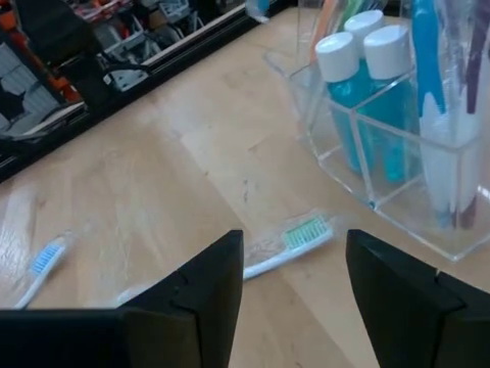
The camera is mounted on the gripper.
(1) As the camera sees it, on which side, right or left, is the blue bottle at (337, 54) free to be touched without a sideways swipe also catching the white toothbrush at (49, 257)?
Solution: right
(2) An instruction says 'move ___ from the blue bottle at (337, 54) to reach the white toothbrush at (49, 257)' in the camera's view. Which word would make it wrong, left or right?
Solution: right
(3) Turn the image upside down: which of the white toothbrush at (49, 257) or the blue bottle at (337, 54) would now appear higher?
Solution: the white toothbrush
